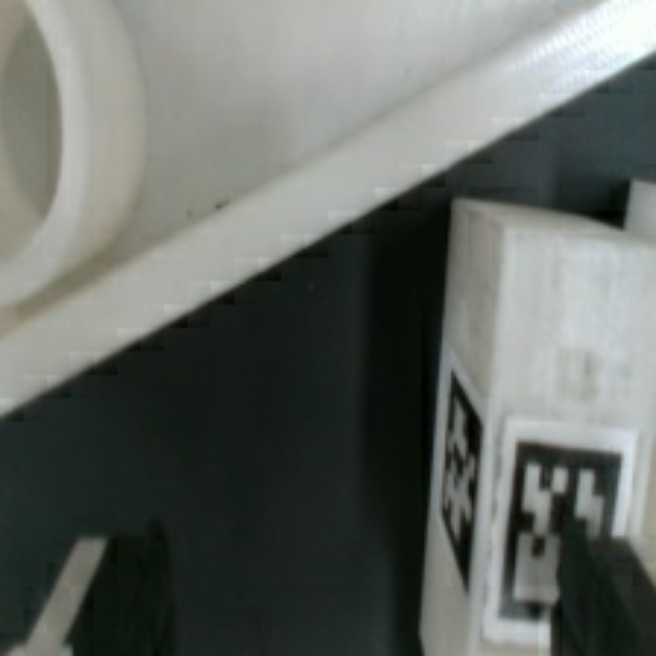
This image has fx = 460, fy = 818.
<question>Find the real distance, not the image one, between point <320, 341> and point <30, 71>.</question>
<answer>0.067m</answer>
<question>Find the real distance, not the image one, between point <180, 373> and point <226, 300>.</question>
<answer>0.015m</answer>
<question>Find the real distance, not the image one, between point <282, 188> and point <306, 48>.</question>
<answer>0.031m</answer>
<question>depth from camera for point <282, 188></question>
<answer>0.072m</answer>
<question>depth of point <306, 48></question>
<answer>0.096m</answer>
<question>Estimate depth: point <320, 341>.</question>
<answer>0.106m</answer>
